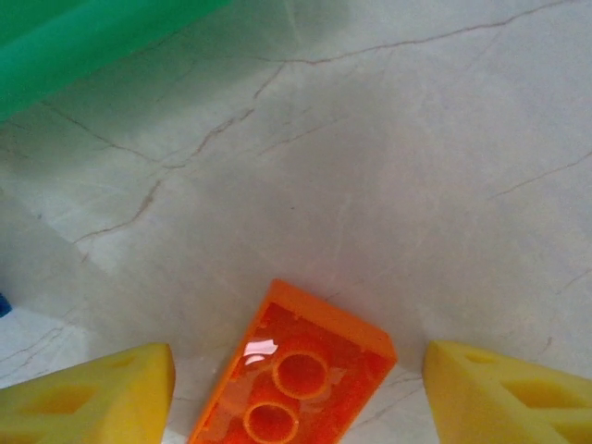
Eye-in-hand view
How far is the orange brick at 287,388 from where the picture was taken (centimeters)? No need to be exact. Approx. 8 cm.
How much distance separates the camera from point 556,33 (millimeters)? Approx. 72 mm.
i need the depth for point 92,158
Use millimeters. Approx. 86 mm.
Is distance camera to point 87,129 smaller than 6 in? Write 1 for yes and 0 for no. 1
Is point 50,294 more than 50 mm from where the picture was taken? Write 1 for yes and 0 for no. 1
